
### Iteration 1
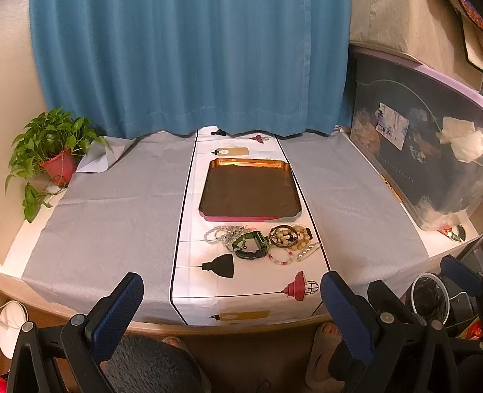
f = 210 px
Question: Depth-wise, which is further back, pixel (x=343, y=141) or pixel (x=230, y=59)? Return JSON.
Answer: {"value": "pixel (x=343, y=141)"}

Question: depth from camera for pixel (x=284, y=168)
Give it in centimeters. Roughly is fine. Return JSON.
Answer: {"value_cm": 66}


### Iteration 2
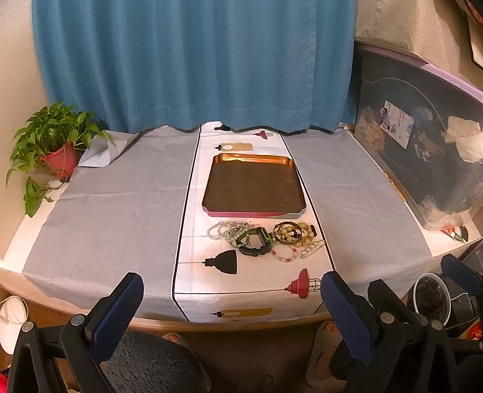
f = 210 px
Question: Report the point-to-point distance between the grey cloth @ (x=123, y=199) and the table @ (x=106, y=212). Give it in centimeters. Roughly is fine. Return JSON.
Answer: {"value_cm": 7}

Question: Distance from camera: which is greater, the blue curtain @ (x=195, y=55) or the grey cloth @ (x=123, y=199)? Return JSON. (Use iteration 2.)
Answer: {"value": "blue curtain"}

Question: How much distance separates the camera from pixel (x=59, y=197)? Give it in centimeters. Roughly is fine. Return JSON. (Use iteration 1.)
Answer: {"value_cm": 58}

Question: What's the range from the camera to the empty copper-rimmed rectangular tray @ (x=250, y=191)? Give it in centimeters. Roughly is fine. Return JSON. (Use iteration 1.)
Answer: {"value_cm": 59}

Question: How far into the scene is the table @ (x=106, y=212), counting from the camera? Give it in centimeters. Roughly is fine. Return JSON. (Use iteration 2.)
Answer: {"value_cm": 50}

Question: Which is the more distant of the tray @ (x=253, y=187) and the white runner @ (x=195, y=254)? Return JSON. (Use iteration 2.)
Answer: {"value": "tray"}

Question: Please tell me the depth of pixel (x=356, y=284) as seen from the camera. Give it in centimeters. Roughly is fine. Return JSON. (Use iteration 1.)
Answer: {"value_cm": 38}

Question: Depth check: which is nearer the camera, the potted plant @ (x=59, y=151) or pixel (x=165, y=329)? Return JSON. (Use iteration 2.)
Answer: {"value": "potted plant @ (x=59, y=151)"}

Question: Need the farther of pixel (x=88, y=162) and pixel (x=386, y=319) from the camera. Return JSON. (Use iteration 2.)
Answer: {"value": "pixel (x=88, y=162)"}

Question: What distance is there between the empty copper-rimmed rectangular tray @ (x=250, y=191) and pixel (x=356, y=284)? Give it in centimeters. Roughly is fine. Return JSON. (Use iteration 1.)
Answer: {"value_cm": 37}

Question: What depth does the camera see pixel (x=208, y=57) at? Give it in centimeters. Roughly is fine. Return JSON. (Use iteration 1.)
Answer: {"value_cm": 65}

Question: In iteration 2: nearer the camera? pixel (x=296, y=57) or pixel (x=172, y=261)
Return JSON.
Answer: {"value": "pixel (x=172, y=261)"}

